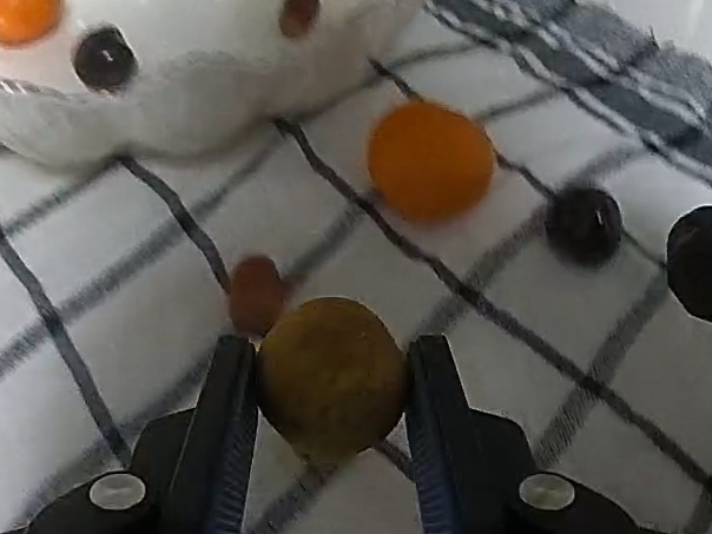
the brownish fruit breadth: 2.4 centimetres.
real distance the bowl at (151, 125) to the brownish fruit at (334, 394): 15.3 centimetres.
